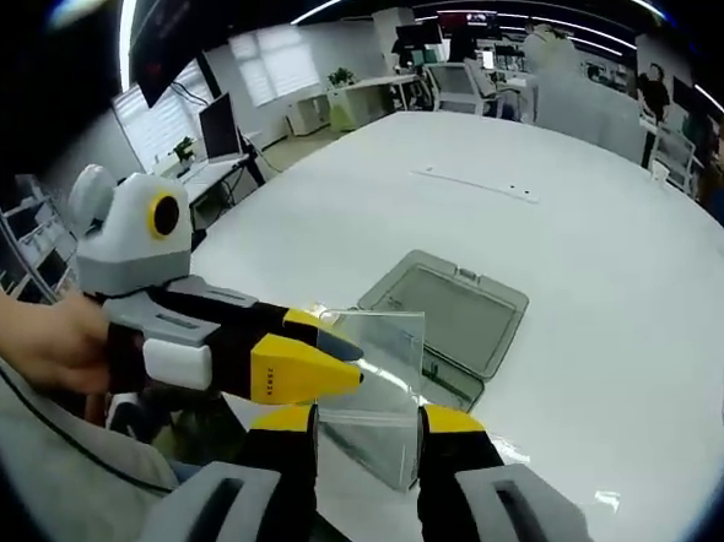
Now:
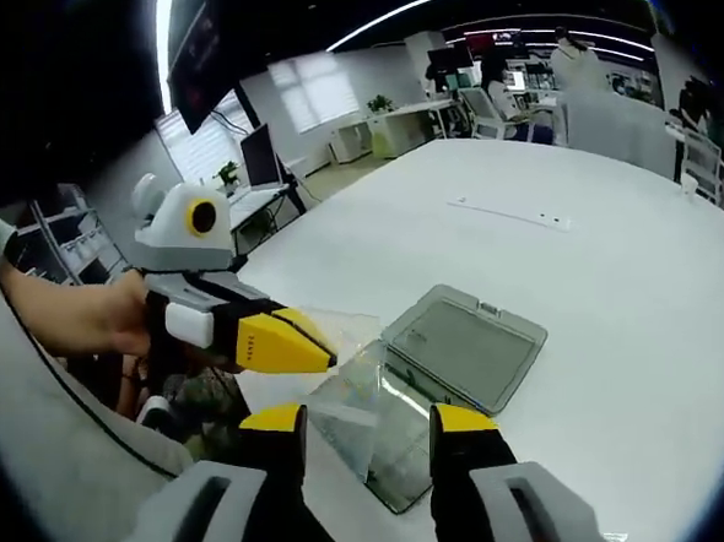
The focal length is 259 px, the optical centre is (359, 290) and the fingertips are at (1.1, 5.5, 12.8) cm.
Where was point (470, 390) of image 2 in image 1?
[456, 355]
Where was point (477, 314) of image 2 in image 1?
[456, 280]
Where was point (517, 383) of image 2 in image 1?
[504, 349]
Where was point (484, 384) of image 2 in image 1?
[470, 349]
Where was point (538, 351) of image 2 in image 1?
[520, 317]
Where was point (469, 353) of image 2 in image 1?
[451, 319]
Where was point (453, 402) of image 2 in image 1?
[440, 373]
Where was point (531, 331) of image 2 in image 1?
[512, 298]
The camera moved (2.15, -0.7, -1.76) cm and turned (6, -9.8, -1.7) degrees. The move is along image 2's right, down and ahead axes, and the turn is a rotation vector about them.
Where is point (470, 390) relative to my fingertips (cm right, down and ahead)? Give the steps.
In image 1: (456, 355)
Lens distortion: too large to triangulate
Depth: about 22.1 cm
Right of the camera: about 10.8 cm
Down from the camera: about 9.7 cm
Offset = (right, down, depth) - fingertips = (10.8, 9.7, 22.1) - (1.1, 5.5, 12.8) = (9.7, 4.2, 9.3) cm
Between the fingers? no
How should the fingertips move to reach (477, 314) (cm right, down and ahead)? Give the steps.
In image 1: (456, 280)
Lens distortion: too large to triangulate
Depth: about 29.2 cm
Right of the camera: about 14.5 cm
Down from the camera: about 2.9 cm
Offset = (right, down, depth) - fingertips = (14.5, 2.9, 29.2) - (1.1, 5.5, 12.8) = (13.4, -2.6, 16.4) cm
Between the fingers? no
